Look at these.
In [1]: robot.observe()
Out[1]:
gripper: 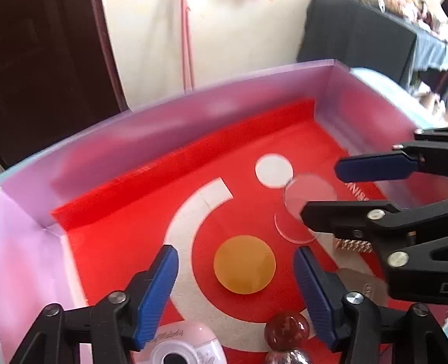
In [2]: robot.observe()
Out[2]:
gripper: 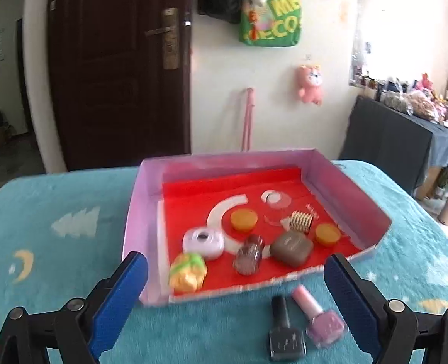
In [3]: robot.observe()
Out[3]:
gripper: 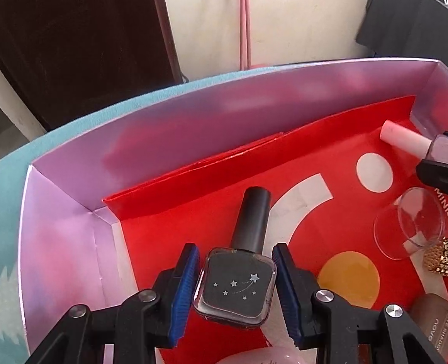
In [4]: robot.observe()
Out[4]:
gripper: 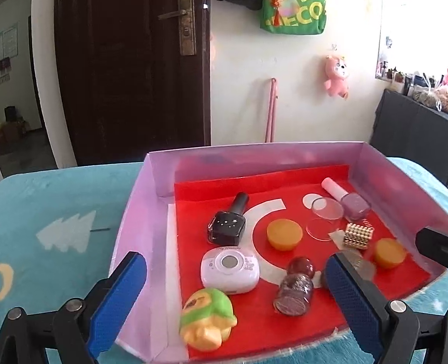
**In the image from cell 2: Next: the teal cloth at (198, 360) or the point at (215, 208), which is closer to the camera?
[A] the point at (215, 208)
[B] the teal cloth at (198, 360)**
B

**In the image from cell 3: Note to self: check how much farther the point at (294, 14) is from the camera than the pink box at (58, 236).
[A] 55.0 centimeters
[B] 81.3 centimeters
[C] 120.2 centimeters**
B

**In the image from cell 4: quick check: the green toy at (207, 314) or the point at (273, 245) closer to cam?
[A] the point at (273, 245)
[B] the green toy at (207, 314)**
B

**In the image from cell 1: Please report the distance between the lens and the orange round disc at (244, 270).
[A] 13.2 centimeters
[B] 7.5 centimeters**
A

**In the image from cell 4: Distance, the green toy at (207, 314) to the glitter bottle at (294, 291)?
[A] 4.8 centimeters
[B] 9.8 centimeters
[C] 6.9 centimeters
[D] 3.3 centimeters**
C

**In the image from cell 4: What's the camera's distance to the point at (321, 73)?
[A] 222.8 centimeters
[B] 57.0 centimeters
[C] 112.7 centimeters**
C

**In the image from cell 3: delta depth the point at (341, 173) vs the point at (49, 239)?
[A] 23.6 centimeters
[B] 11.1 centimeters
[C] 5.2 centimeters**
C

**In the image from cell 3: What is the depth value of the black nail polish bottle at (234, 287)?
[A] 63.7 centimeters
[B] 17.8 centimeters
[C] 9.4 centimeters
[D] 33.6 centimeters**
C

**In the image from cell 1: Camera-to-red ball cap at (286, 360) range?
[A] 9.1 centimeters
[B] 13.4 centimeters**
A

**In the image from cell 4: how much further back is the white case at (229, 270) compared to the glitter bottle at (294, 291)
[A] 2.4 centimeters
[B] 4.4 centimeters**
A

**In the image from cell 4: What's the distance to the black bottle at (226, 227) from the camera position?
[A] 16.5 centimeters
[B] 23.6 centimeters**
B

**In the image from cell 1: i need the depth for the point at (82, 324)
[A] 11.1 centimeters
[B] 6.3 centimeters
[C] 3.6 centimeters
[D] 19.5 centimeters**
B

